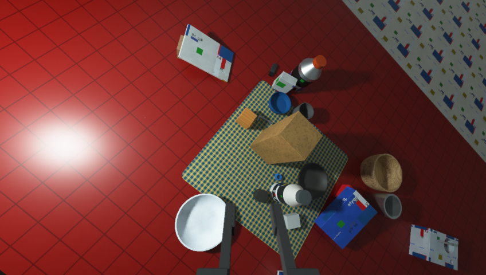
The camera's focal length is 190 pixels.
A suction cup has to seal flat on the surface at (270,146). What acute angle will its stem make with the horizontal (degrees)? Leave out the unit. 0
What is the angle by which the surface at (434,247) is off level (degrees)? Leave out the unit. 0
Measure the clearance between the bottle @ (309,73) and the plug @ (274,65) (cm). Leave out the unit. 4
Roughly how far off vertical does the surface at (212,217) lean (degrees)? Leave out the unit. 90
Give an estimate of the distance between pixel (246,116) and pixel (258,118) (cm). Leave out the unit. 5
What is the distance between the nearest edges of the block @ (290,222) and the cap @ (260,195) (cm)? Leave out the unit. 7
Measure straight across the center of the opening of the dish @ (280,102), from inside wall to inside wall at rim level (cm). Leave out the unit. 6
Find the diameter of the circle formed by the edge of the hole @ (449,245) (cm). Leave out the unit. 4
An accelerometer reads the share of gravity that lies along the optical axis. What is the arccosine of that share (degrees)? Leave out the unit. 19
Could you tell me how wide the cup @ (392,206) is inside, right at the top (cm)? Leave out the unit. 6
